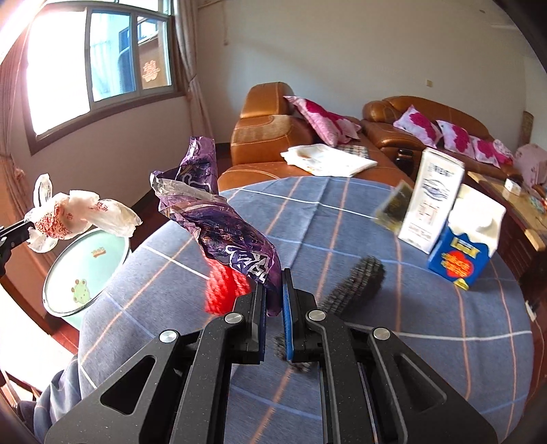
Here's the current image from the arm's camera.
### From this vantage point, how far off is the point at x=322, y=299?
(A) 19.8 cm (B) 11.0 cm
A

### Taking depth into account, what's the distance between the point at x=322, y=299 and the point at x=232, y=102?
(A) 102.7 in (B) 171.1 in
A

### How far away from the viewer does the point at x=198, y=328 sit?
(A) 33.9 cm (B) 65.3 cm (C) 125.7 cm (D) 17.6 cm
D

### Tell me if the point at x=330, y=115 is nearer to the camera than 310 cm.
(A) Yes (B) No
A

